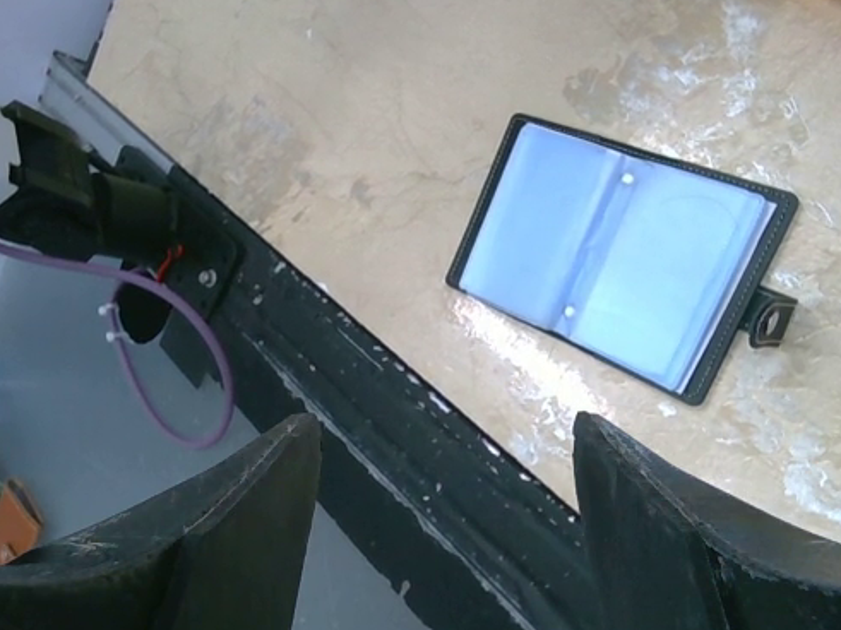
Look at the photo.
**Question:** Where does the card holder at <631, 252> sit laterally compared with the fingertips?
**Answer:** Right by 9 centimeters.

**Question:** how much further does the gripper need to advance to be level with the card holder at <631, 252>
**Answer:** 16 centimeters.

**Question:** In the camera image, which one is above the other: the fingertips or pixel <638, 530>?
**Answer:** The fingertips.

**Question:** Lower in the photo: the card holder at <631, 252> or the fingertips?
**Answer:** The fingertips.

